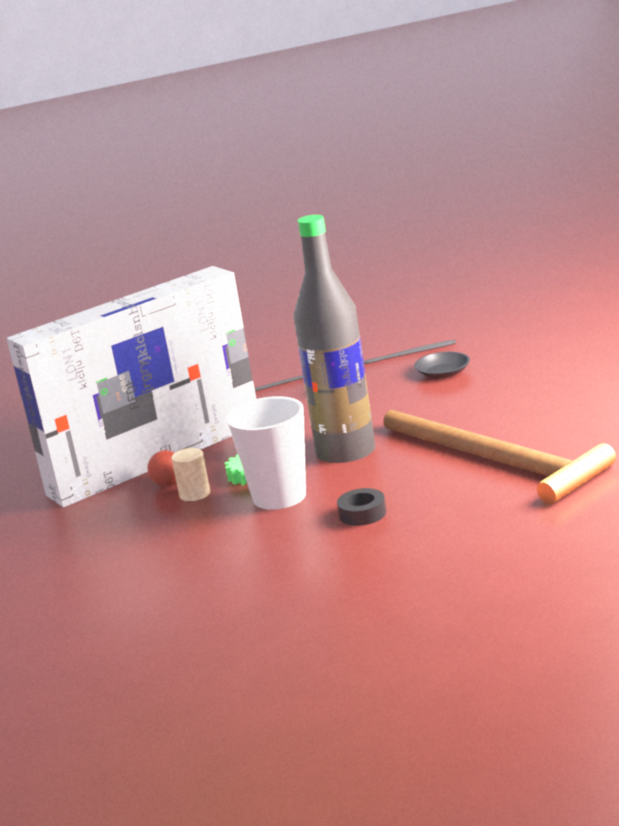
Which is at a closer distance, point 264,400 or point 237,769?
point 237,769

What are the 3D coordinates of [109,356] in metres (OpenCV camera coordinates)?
(-0.245, -0.069, 1.671)

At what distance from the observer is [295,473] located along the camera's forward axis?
158.7 centimetres

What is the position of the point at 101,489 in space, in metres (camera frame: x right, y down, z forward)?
(-0.260, 0.095, 1.712)

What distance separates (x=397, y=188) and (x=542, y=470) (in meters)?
1.387

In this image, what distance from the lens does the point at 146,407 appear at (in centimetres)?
172.1

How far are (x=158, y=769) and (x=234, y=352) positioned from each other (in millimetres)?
709

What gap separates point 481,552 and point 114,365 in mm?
525

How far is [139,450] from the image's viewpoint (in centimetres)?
173.1

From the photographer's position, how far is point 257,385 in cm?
196.1

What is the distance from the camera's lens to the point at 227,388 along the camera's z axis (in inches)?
70.31

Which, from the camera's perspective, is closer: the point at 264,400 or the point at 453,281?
the point at 264,400

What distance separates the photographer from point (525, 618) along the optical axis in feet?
4.311

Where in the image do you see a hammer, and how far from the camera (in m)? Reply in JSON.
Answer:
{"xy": [510, 454], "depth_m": 1.595}

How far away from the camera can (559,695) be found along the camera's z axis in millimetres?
1196

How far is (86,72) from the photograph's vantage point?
14.976 feet

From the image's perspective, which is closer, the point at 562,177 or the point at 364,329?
the point at 364,329

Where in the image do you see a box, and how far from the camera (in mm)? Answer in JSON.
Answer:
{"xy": [132, 381], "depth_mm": 1700}

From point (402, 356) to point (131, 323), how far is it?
46.5 cm
